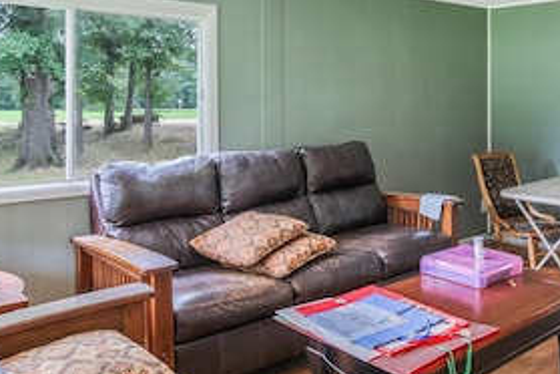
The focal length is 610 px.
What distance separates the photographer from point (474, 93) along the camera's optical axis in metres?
5.38

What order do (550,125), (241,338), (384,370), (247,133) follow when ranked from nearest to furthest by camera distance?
(384,370), (241,338), (247,133), (550,125)

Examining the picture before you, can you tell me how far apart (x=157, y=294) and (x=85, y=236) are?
964 millimetres

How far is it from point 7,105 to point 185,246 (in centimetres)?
115

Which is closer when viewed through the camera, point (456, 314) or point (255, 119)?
point (456, 314)

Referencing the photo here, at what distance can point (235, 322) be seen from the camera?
9.51 feet

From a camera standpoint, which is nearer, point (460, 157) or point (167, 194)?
point (167, 194)

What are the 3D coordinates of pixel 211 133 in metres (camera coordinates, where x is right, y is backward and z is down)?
(-0.41, -3.95, -0.35)

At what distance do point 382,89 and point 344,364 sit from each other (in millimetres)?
2979

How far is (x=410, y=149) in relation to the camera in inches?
196

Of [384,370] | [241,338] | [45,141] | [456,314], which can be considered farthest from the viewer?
[45,141]

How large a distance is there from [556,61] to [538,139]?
71 centimetres

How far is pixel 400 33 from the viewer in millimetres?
4788

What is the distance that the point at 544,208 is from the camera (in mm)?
5130

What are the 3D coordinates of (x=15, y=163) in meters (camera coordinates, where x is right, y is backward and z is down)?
(-1.32, -3.43, -0.14)

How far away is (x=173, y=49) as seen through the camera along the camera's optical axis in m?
3.81

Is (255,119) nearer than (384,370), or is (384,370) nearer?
(384,370)

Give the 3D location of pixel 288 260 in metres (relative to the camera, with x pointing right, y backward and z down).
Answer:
(0.06, -3.16, 0.35)

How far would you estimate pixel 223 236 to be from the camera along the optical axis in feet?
10.9

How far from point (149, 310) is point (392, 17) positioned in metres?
3.15

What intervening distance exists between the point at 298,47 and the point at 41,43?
1.62m

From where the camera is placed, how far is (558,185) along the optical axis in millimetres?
4135

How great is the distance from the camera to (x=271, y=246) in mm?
3235
